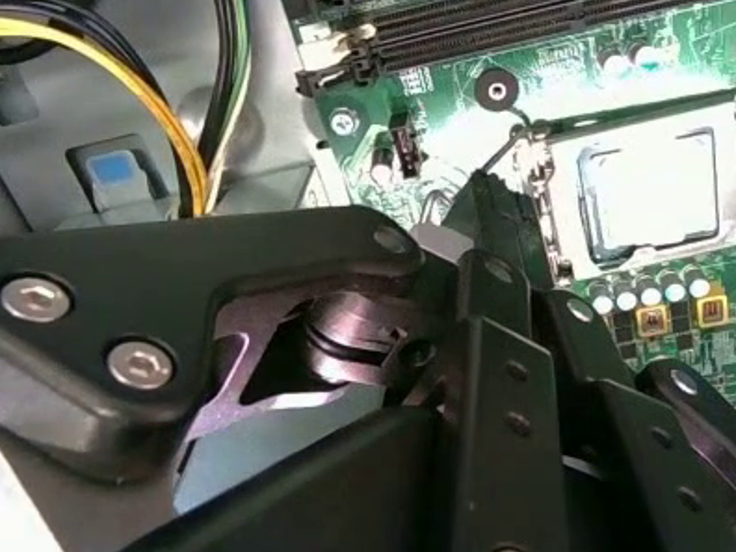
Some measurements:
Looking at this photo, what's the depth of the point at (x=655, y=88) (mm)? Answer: Around 193 millimetres.
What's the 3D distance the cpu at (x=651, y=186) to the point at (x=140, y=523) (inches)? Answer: Close to 6.8 inches.
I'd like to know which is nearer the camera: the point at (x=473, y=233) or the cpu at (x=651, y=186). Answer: That would be the point at (x=473, y=233).
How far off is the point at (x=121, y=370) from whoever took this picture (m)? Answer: Roughly 0.073 metres from the viewpoint.
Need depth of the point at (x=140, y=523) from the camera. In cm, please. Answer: About 7.2 centimetres from the camera.
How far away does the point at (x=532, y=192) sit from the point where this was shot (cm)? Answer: Roughly 21.1 centimetres from the viewpoint.
